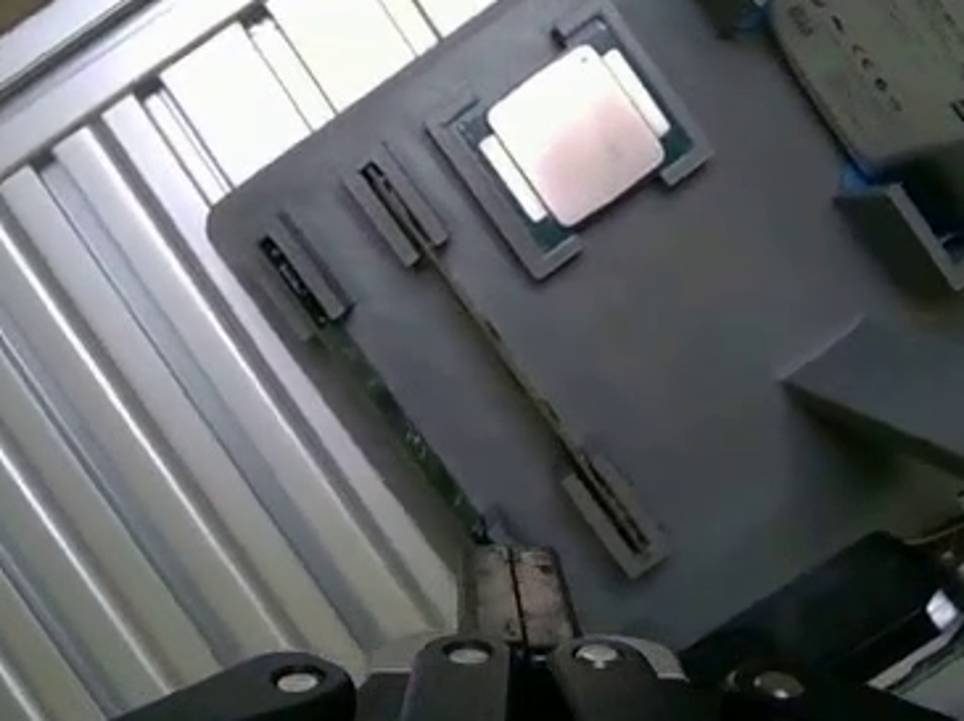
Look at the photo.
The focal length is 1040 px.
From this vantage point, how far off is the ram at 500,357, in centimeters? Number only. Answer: 31.7
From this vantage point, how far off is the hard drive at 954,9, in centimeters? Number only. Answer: 22.1
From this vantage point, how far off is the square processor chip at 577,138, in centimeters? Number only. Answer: 30.0
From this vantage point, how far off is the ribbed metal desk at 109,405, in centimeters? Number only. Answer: 32.5
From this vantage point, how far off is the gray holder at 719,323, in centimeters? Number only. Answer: 31.6
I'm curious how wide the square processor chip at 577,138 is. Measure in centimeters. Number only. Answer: 4.9
